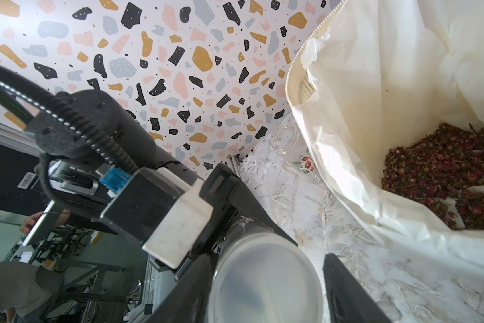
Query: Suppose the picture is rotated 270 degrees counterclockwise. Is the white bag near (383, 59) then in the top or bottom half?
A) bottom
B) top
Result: A
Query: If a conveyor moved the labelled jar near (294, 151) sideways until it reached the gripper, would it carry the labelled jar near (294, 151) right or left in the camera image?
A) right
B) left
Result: B
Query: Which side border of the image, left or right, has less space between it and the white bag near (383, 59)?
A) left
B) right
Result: B
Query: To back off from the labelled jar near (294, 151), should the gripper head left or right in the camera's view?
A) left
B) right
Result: A
